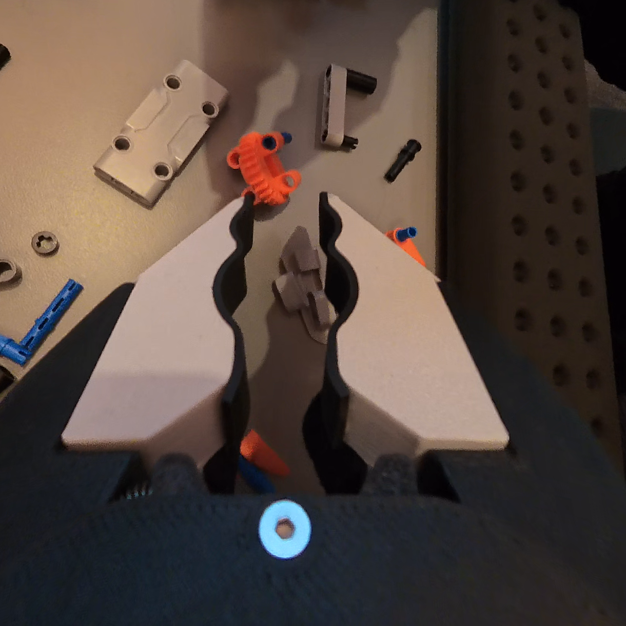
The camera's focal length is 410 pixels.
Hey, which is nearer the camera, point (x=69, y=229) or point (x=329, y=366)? Point (x=329, y=366)
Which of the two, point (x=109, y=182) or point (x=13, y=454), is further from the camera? Point (x=109, y=182)
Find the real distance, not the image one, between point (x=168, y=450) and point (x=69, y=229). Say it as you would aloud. Ten centimetres
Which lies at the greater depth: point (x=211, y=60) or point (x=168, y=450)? Point (x=211, y=60)
